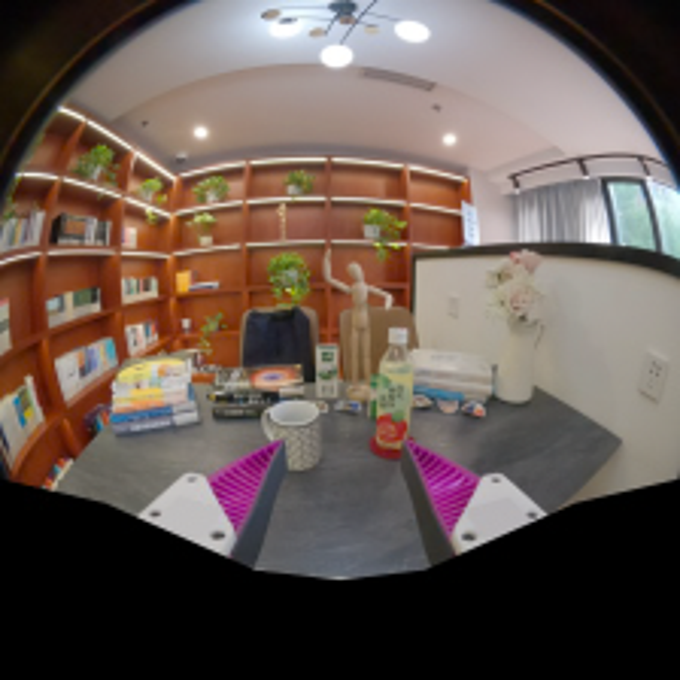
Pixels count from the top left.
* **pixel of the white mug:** (295,432)
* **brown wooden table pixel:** brown wooden table not found
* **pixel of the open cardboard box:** not visible
